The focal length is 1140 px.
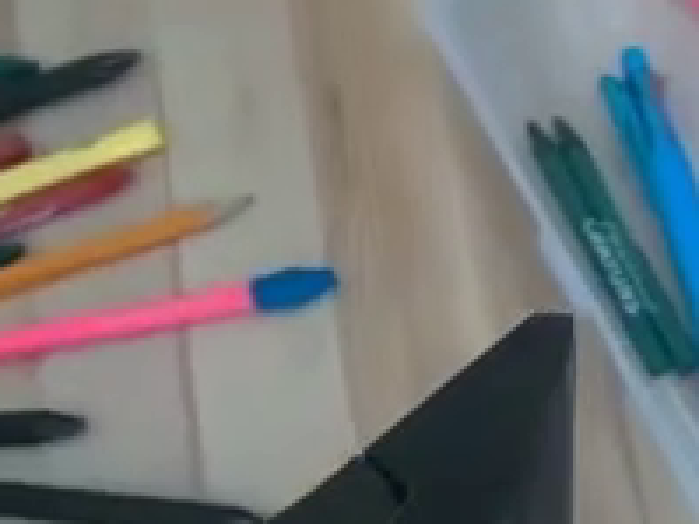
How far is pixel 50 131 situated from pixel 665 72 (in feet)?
0.642

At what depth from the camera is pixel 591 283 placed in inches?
13.40

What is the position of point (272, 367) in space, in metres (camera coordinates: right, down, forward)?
(-0.020, 0.031, 0.356)

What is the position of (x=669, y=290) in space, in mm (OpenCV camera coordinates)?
(97, 9, 337)

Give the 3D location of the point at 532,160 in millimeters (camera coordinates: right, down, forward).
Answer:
(58, -32, 355)

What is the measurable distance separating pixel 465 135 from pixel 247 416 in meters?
0.107

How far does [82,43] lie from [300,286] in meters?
0.113

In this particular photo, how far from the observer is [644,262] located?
0.335 metres

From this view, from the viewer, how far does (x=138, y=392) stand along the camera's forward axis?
0.361 meters

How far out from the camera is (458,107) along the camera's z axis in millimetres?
365

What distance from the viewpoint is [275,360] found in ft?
1.168

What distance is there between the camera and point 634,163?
344 millimetres

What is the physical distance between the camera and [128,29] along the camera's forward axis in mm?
391

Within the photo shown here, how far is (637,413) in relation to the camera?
1.093ft

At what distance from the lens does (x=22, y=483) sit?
0.357 meters

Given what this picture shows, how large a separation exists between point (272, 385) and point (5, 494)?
78mm

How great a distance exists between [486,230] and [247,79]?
0.304ft
